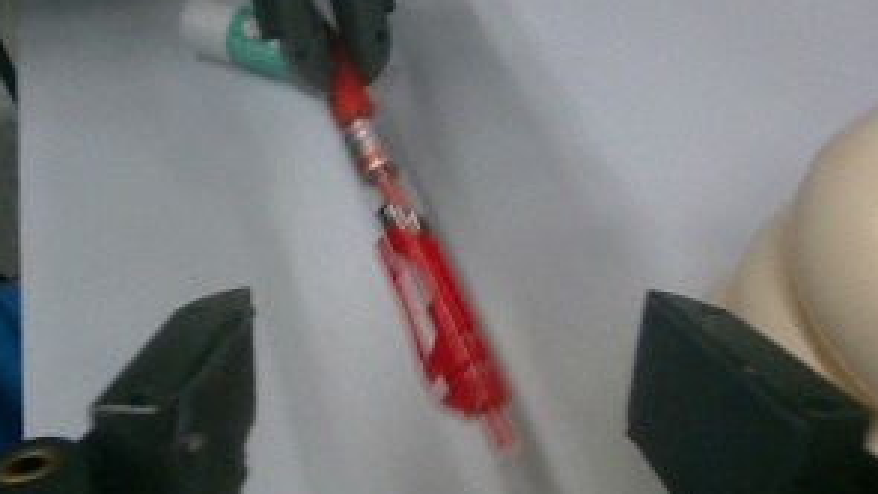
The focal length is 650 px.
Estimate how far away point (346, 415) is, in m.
0.22
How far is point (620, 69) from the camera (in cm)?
29.8
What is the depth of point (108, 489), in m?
0.07
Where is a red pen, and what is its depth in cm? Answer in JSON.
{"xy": [462, 373], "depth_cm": 13.3}
